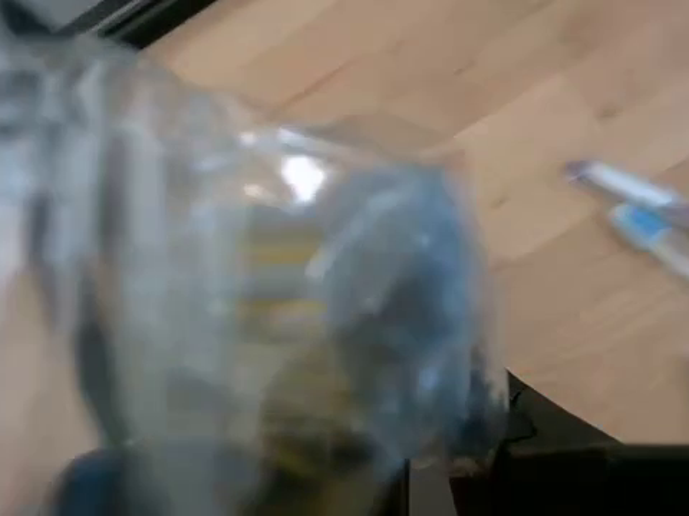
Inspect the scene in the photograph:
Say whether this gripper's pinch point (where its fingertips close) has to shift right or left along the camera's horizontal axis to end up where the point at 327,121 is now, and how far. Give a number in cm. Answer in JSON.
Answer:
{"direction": "left", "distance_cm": 2.9}

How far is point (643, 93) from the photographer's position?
11.08 inches

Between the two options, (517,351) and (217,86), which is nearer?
(517,351)

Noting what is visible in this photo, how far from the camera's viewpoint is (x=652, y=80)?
0.924 feet

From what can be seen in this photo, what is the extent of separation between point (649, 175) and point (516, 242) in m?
0.091

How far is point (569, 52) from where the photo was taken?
11.74 inches

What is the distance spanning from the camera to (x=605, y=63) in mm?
291

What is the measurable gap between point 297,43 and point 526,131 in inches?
7.05

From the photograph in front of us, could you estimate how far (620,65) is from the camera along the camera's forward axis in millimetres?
288

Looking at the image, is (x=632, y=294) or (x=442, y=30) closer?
(x=632, y=294)

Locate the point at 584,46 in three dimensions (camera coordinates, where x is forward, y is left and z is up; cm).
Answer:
(29.6, -15.9, 14.0)

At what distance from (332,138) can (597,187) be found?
178 mm

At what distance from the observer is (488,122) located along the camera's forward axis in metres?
0.303

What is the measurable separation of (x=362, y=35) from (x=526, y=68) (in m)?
0.119

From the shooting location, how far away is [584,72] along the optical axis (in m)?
0.293

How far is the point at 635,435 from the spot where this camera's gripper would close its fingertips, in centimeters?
21.9

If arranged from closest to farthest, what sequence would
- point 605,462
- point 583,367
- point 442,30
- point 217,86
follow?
point 605,462 < point 583,367 < point 442,30 < point 217,86

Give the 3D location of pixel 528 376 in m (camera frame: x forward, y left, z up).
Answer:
(0.269, -0.110, -0.071)

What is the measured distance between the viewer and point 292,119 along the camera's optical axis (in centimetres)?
33.9

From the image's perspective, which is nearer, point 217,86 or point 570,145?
point 570,145

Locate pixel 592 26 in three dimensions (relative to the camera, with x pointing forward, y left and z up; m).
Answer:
(0.297, -0.165, 0.154)

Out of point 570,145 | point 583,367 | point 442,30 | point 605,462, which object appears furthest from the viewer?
point 442,30

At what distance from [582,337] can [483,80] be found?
0.179 meters

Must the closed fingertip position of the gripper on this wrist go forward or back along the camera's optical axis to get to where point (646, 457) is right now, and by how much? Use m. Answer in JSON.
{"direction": "back", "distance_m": 0.075}

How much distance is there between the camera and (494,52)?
0.311 meters

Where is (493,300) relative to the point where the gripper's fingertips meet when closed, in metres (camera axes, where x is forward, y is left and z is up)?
(0.174, -0.074, -0.006)

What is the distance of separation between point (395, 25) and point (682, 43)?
0.619ft
